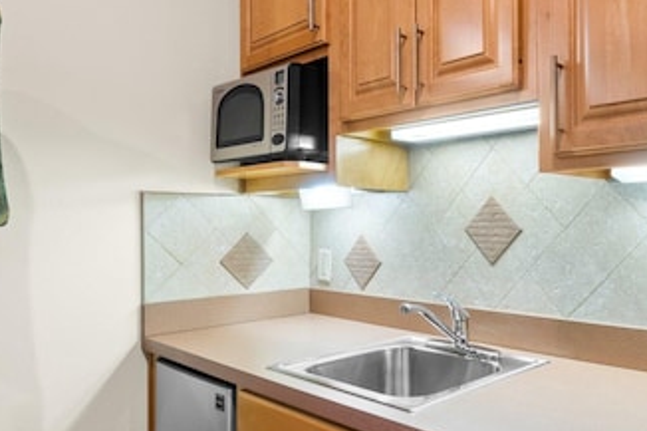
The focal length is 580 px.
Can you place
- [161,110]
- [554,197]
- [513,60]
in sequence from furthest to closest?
[161,110]
[554,197]
[513,60]

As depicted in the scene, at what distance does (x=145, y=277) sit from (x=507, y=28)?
1.39 meters

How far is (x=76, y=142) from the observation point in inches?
75.8

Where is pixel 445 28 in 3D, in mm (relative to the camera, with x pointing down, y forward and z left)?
(-447, 1356, -298)

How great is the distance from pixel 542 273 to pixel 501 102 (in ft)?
1.67

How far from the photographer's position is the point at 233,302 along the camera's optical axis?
2.14 metres

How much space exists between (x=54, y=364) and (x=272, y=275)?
718 millimetres

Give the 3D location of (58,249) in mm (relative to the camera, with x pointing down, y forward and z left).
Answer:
(101, 1888, 744)

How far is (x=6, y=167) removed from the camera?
5.98ft

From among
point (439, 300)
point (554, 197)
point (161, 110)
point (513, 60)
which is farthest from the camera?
point (161, 110)

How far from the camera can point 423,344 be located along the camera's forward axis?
1.67 metres

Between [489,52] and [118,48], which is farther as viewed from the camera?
[118,48]

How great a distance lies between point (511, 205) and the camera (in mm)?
1562

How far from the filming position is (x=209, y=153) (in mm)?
2148

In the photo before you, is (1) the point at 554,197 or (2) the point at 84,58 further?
(2) the point at 84,58

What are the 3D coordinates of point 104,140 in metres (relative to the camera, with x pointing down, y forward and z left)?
(-0.23, 1.97, 0.65)

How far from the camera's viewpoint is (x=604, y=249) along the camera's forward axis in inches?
52.1

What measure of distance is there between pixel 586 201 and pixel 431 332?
0.65 m

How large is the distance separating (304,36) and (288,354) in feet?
3.09

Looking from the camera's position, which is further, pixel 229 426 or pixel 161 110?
pixel 161 110

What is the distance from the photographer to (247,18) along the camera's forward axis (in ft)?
6.99

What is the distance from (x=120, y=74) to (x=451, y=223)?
1146 mm

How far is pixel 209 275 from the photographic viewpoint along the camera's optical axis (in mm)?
2115
